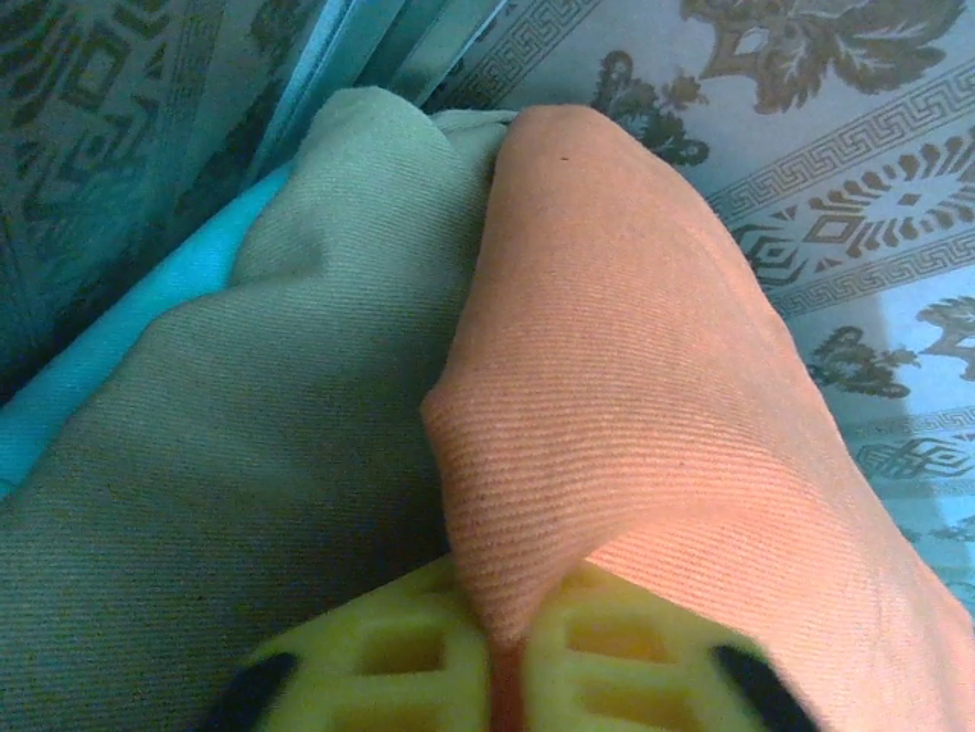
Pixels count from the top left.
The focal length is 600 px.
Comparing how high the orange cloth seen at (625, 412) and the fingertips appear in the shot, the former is higher.
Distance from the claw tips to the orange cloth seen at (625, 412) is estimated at 0.034 metres.
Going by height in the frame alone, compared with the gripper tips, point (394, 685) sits lower.
